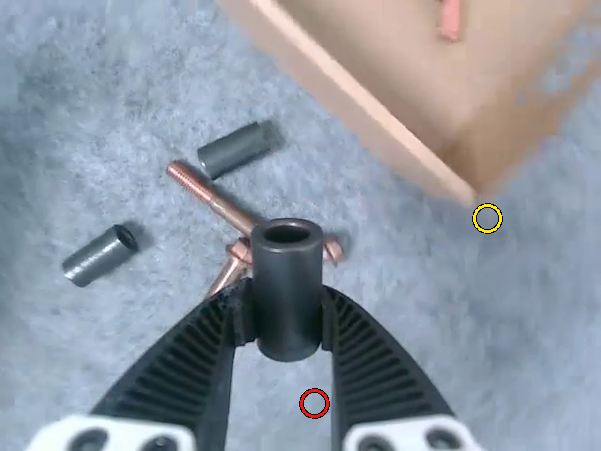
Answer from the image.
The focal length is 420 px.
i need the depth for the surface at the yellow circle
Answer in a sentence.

From where the picture was taken, the surface at the yellow circle is about 9.8 inches away.

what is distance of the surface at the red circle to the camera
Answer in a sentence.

The distance from the camera to the surface at the red circle is 10.3 inches.

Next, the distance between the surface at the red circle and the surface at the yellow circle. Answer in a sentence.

The segment joining the surface at the red circle and the surface at the yellow circle has a length of 6.0 inches.

